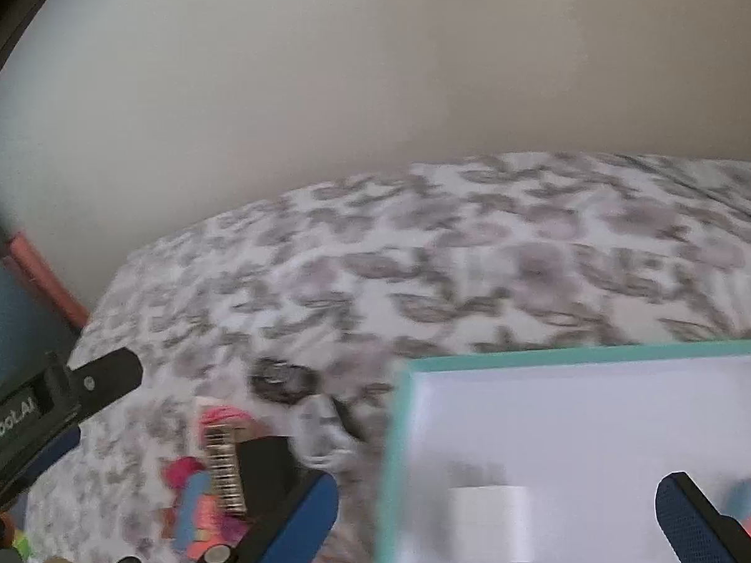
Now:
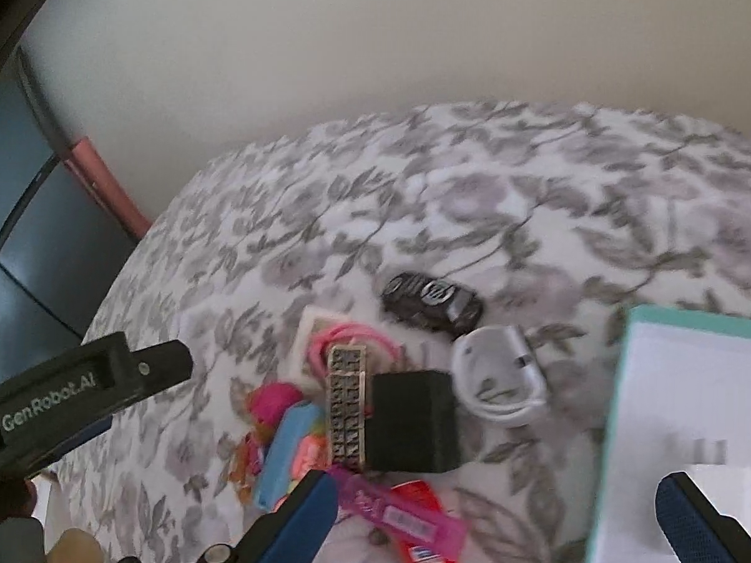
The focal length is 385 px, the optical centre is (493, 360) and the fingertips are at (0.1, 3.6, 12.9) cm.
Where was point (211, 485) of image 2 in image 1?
[154, 545]
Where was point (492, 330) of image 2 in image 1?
[310, 399]
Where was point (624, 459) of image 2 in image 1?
[422, 489]
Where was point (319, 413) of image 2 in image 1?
[209, 477]
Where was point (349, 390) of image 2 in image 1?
[224, 457]
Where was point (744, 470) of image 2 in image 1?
[510, 488]
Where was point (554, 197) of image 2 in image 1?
[375, 269]
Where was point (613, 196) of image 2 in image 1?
[423, 257]
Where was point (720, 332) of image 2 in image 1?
[499, 367]
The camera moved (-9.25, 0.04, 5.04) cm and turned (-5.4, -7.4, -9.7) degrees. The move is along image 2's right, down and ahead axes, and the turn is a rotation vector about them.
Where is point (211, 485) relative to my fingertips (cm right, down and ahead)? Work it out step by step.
Same point in image 1: (154, 545)
Lens distortion: too large to triangulate
Estimated depth ≈ 22.1 cm
Right of the camera ≈ -21.3 cm
Down from the camera ≈ 9.5 cm
From the fingertips = (right, down, depth) - fingertips = (-21.3, 9.5, 22.1) - (0.1, 3.6, 12.9) = (-21.4, 5.9, 9.2) cm
Between the fingers? no
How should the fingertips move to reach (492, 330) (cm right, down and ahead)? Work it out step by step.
Same point in image 1: (310, 399)
Lens distortion: too large to triangulate
Estimated depth ≈ 21.4 cm
Right of the camera = (x - centre x) × depth / focal length = (492 - 493) × 21.4 / 385 = -0.1 cm
Down from the camera = (y - centre y) × depth / focal length = (330 - 360) × 21.4 / 385 = -1.7 cm
From the fingertips = (right, down, depth) - fingertips = (-0.1, -1.7, 21.4) - (0.1, 3.6, 12.9) = (-0.2, -5.3, 8.5) cm
Between the fingers? no
